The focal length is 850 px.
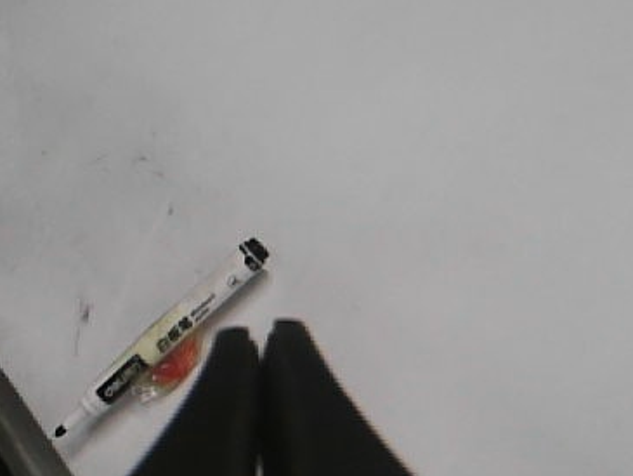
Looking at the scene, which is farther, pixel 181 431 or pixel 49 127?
pixel 49 127

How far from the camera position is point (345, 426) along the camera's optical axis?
0.285 feet

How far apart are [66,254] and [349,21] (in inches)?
8.62

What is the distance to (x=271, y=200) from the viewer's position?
453 millimetres

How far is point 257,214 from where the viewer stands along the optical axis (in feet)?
1.486

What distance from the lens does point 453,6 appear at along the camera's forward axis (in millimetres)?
451

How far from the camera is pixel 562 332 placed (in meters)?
0.348

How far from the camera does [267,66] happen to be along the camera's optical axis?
50.2 centimetres

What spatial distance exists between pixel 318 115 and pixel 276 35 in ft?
0.252

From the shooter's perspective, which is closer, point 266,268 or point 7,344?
point 266,268

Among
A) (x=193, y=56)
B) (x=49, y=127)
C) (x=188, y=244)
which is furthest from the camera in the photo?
(x=49, y=127)

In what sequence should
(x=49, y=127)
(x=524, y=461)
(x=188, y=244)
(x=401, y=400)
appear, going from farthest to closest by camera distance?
1. (x=49, y=127)
2. (x=188, y=244)
3. (x=401, y=400)
4. (x=524, y=461)

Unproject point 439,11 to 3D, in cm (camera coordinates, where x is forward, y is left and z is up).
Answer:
(45.4, -6.7, 12.2)

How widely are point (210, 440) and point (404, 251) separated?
1.052ft

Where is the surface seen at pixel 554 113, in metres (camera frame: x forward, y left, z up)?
(0.393, -0.109, 0.057)

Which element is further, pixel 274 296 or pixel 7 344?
pixel 7 344

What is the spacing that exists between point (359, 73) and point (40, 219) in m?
0.228

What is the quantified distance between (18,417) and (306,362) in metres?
0.404

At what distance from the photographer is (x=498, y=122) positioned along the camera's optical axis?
0.406 meters

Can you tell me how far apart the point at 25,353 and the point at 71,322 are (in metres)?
0.034

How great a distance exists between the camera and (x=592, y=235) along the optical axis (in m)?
0.360

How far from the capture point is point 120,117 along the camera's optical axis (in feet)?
1.797

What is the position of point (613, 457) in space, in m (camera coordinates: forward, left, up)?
(0.320, -0.105, -0.077)
